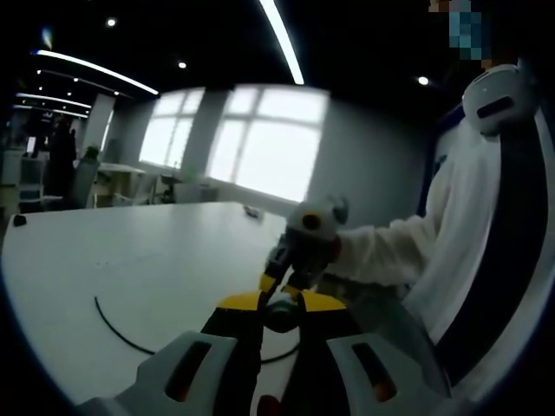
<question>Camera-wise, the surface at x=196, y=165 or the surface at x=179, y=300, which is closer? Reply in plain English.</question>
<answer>The surface at x=179, y=300 is the nearer one.</answer>
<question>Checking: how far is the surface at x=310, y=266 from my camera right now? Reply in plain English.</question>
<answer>Somewhere near 0.25 m.</answer>
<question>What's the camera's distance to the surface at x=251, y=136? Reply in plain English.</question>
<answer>The surface at x=251, y=136 sits about 2.63 m away.</answer>
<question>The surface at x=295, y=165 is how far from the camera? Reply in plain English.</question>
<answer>I'd estimate 2.50 m.</answer>
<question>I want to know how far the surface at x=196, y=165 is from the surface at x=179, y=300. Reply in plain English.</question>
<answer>Around 2.96 m.</answer>
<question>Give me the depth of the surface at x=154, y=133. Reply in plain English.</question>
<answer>Approximately 3.15 m.</answer>
